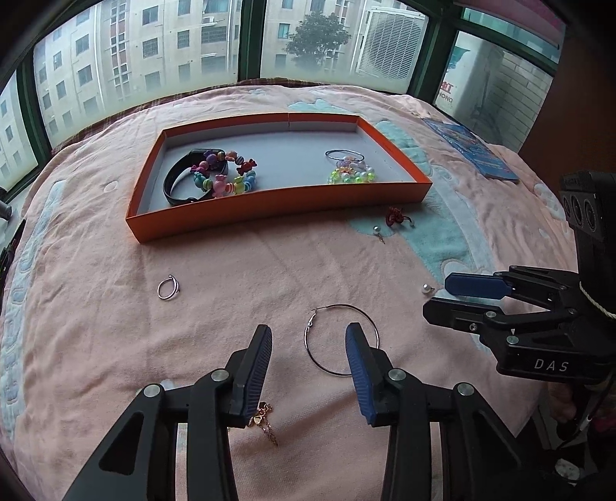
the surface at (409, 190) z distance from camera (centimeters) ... 22.1
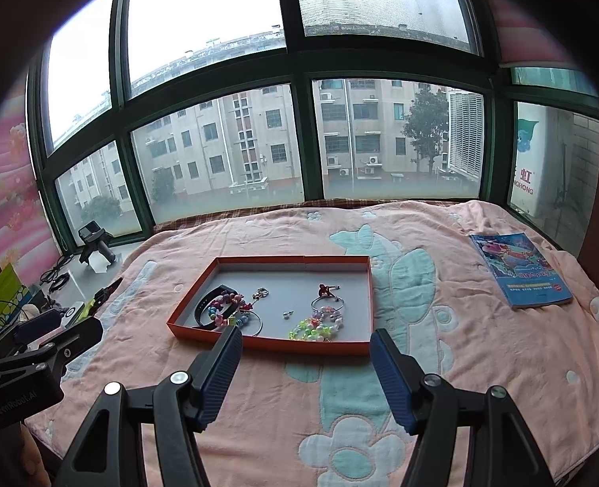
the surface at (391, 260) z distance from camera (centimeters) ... 44.6
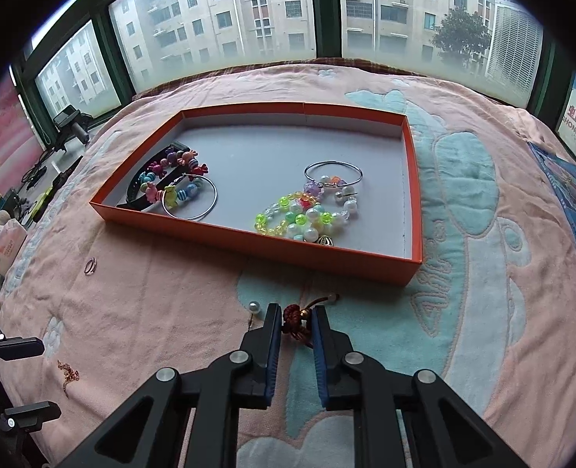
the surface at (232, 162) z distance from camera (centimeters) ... 23.4
